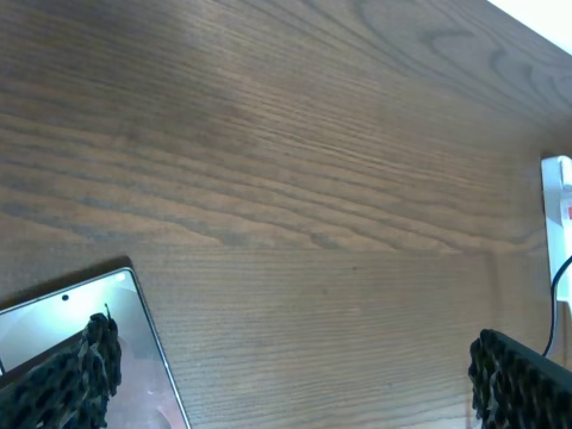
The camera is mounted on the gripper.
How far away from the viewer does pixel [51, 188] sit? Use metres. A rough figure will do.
0.24 metres
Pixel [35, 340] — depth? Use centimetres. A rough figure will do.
22 centimetres
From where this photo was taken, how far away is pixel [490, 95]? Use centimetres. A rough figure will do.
50 centimetres
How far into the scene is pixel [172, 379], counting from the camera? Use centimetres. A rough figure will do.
25 centimetres
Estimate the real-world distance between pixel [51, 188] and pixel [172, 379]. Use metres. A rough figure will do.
0.14 metres
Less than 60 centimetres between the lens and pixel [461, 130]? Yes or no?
yes
